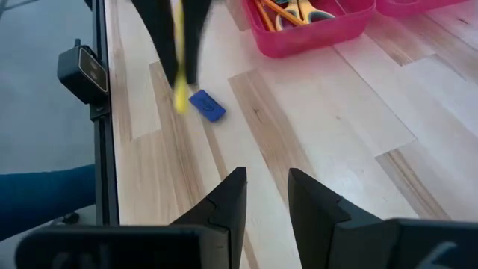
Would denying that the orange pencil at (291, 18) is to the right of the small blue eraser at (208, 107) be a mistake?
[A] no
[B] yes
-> B
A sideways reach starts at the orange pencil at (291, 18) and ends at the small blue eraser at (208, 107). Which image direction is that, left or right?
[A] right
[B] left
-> B
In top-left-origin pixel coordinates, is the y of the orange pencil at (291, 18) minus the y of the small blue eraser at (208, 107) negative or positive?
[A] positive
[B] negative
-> B
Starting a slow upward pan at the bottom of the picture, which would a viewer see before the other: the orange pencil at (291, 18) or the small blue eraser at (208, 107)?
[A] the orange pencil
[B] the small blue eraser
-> B
